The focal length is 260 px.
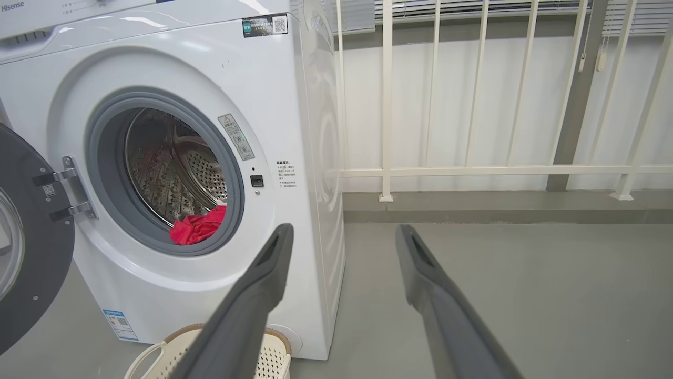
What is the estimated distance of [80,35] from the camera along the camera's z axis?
0.405 meters

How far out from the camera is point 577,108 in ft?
3.880

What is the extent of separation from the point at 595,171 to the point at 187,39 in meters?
1.668

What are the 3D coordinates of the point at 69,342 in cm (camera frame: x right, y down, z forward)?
(-82.1, 40.7, 75.9)

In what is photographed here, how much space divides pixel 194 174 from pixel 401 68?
1.088 m

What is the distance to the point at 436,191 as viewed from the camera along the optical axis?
4.978ft

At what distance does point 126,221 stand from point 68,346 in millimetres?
550

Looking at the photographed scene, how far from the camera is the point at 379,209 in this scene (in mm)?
1352

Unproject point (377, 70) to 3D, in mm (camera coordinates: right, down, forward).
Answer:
(216, -704, 1283)

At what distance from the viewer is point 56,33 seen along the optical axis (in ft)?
1.342

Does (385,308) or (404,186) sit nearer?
(385,308)

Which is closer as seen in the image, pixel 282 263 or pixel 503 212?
pixel 282 263

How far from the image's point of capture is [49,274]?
0.493 metres

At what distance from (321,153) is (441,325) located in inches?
20.22

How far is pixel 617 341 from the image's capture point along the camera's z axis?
0.621 meters

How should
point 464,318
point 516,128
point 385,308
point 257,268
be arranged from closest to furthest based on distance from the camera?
point 464,318 → point 257,268 → point 385,308 → point 516,128

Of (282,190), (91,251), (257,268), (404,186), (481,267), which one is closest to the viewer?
(257,268)

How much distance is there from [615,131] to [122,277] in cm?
200.0

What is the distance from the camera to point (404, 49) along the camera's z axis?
125.3cm

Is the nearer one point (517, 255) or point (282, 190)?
point (282, 190)

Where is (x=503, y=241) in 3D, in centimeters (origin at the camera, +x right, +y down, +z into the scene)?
(73.7, 13.4, 111.0)

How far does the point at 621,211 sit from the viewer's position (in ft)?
3.701

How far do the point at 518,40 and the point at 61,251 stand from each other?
177.6 cm
